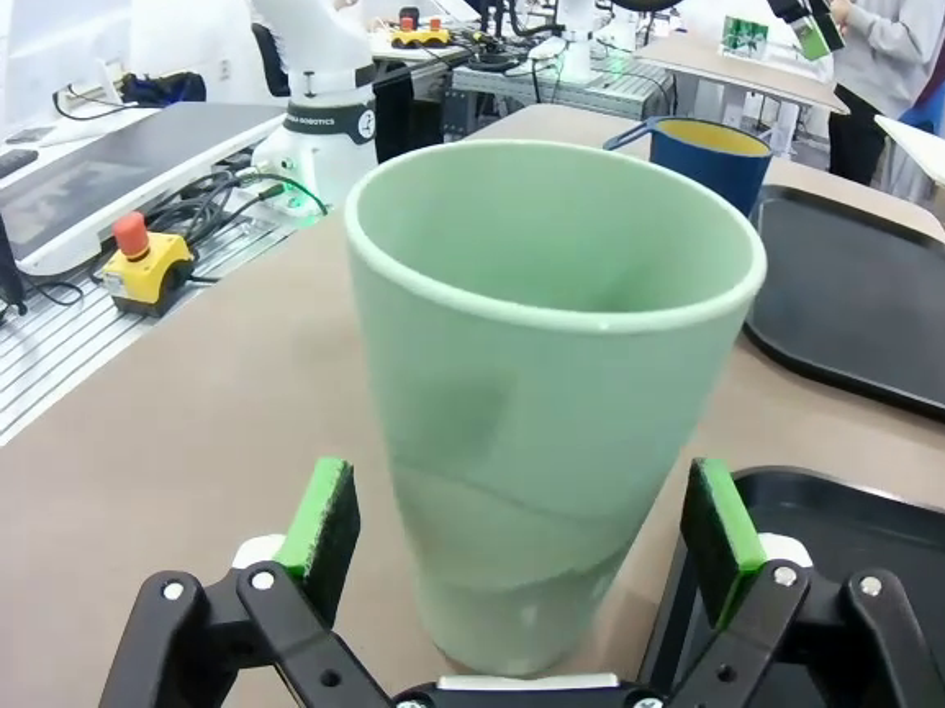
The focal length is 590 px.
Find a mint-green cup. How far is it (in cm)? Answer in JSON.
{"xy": [511, 449], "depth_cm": 10.3}
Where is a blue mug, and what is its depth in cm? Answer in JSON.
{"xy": [726, 159], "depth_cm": 31.8}
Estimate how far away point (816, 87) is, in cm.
154.7
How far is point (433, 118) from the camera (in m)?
2.352
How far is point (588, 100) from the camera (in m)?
1.617
